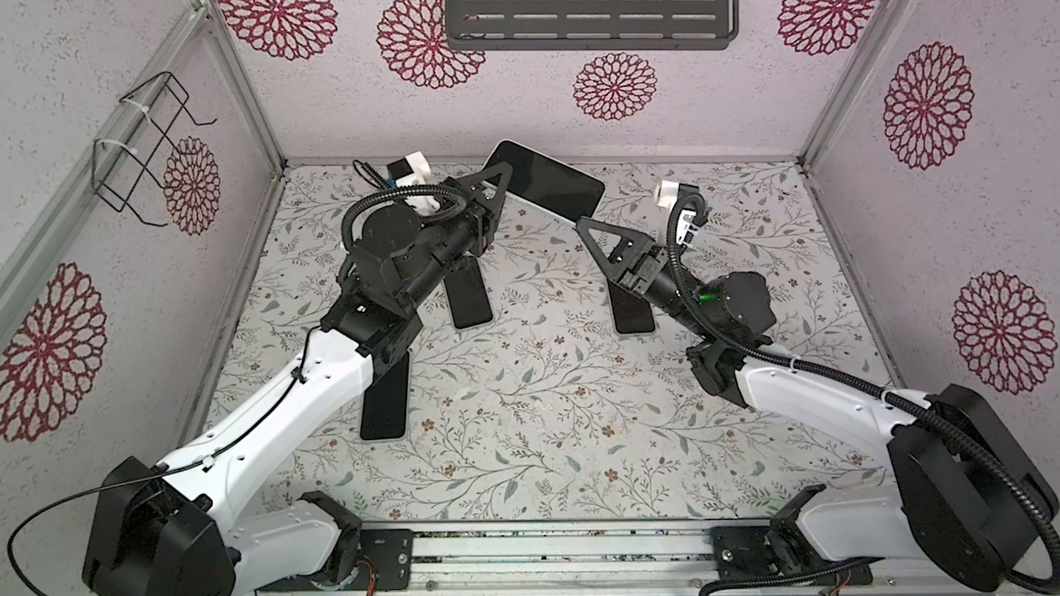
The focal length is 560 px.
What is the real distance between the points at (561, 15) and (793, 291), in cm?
65.3
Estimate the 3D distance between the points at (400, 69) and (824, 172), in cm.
94.3
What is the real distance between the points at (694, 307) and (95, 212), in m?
0.728
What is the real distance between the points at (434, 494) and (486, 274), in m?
0.383
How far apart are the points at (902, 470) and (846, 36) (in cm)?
86.6
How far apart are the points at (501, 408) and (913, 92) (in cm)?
88.1
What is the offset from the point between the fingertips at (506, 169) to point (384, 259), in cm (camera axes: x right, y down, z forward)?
-10.9, 9.8, -17.8
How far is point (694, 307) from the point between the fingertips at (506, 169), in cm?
27.6
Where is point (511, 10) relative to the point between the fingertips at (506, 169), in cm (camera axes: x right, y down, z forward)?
0.2, -29.0, 25.3
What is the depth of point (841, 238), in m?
1.169
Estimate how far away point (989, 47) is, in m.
0.813
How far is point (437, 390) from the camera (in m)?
0.912
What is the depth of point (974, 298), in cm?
84.7
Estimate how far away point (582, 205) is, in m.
0.677
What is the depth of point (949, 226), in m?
0.893
